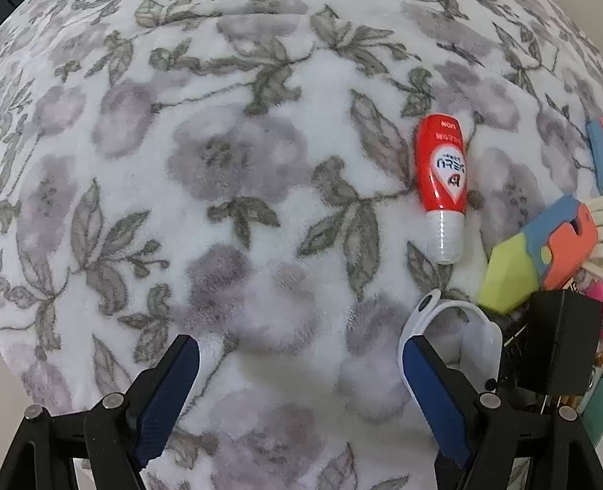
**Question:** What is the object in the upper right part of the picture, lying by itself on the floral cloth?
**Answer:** A small red bottle with a white cap

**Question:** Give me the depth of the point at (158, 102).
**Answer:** 153 mm

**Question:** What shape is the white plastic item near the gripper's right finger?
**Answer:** A curved, ring-like band

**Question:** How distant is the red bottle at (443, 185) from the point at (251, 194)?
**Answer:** 92 mm

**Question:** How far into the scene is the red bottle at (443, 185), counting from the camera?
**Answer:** 130 mm

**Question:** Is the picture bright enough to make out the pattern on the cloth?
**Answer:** Yes, the lighting is bright enough to see the flowers and leaves clearly.

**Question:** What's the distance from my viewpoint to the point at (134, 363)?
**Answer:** 132 mm

